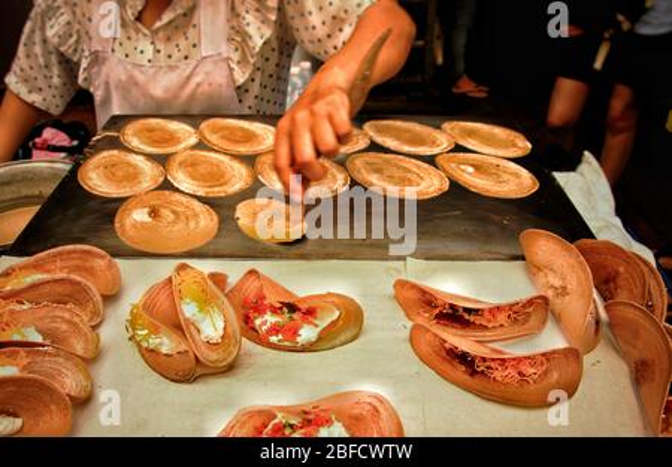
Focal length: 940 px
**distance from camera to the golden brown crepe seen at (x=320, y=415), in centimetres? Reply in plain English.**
From where the picture was taken, the golden brown crepe seen at (x=320, y=415) is about 82.3 cm away.

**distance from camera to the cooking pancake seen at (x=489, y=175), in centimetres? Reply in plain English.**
From where the picture was taken, the cooking pancake seen at (x=489, y=175) is about 119.9 cm away.

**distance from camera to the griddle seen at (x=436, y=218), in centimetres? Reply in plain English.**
From where the picture was taken, the griddle seen at (x=436, y=218) is about 110.2 cm away.

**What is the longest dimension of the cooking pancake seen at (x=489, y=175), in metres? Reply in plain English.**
The length of the cooking pancake seen at (x=489, y=175) is about 0.133 m.

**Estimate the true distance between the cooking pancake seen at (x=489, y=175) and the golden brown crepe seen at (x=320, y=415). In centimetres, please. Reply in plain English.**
The segment joining the cooking pancake seen at (x=489, y=175) and the golden brown crepe seen at (x=320, y=415) has a length of 49.0 cm.

